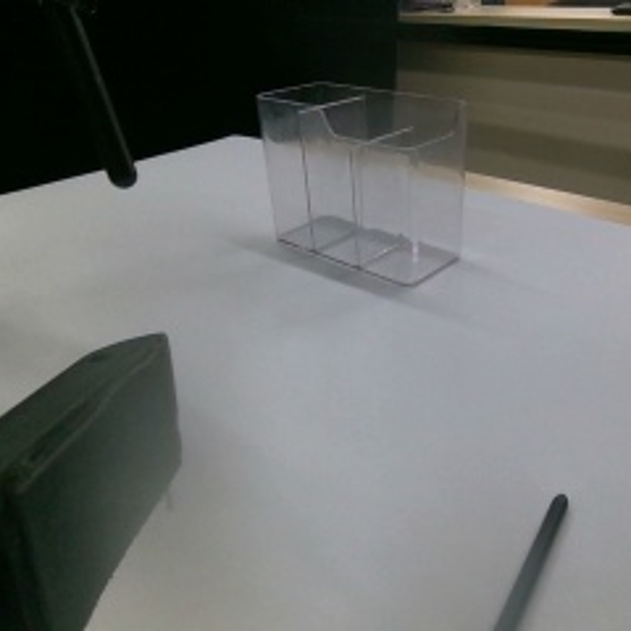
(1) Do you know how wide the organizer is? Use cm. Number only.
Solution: 13.1
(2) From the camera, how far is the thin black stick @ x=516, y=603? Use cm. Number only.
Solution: 17.1
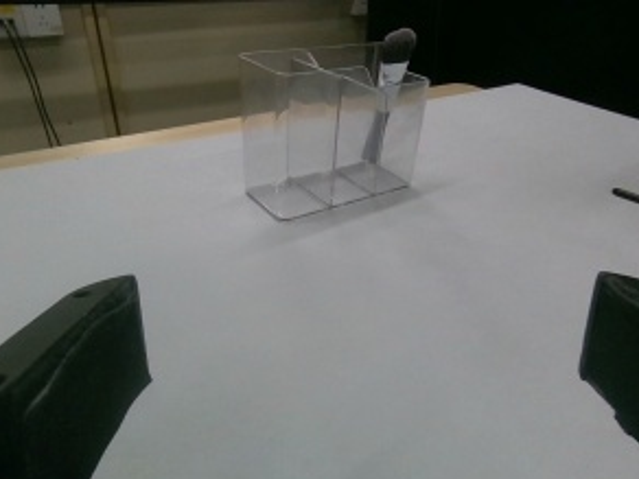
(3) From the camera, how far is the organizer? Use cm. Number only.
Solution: 31.0
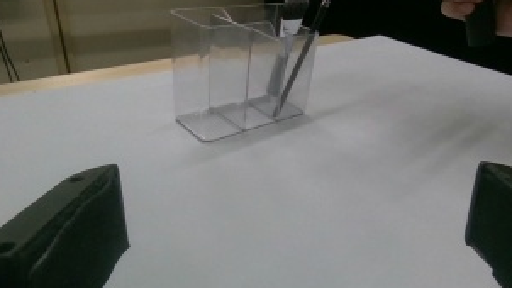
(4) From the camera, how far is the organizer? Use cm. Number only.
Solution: 29.5
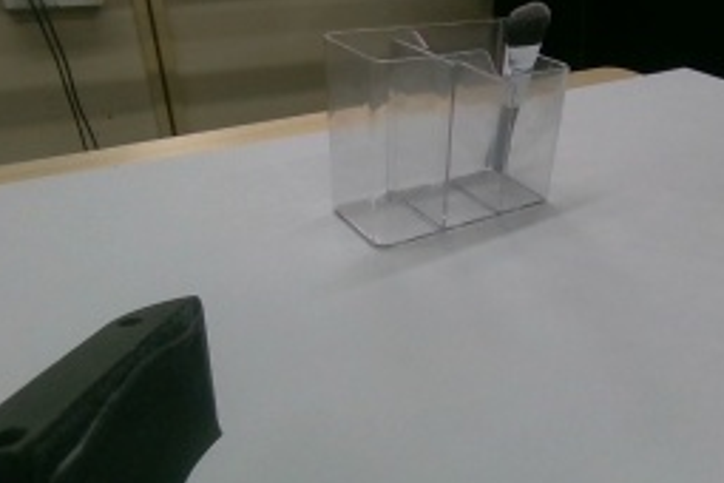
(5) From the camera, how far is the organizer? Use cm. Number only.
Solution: 31.5
